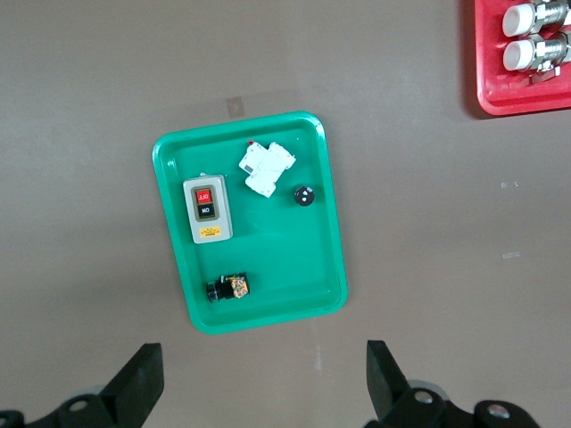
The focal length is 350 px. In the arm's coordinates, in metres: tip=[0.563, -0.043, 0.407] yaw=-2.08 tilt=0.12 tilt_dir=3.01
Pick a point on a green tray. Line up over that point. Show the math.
Green tray: at (284, 244)
Spot straight below the gripper: (270, 206)
Offset right in the picture ~ 0.020 m
Offset up in the picture ~ -0.065 m
Picture right, in the arm's axes = (cos(yaw), sin(yaw)) = (cos(-2.08), sin(-2.08)) = (-0.487, -0.873)
Picture up, in the arm's axes = (-sin(yaw), cos(yaw)) = (0.873, -0.487)
Move = offset right * picture right + offset up * picture up = 0.020 * (-0.487, -0.873) + (-0.065) * (0.873, -0.487) = (-0.066, 0.014) m
New position = tip + move = (0.563, -0.043) + (-0.066, 0.014) = (0.497, -0.029) m
Distance to move = sqrt((-0.066)**2 + 0.014**2) = 0.067 m
Already lined up (within 0.02 m)? 0.067 >= 0.02, so no
